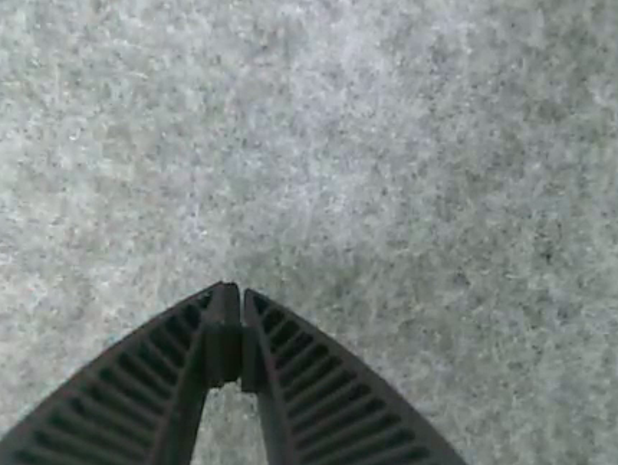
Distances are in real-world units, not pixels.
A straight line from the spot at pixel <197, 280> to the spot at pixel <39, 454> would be 6.0 cm long.
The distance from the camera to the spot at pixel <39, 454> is 8.1 cm.
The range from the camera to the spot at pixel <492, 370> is 14.2 cm.
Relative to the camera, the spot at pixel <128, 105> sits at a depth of 13.7 cm.
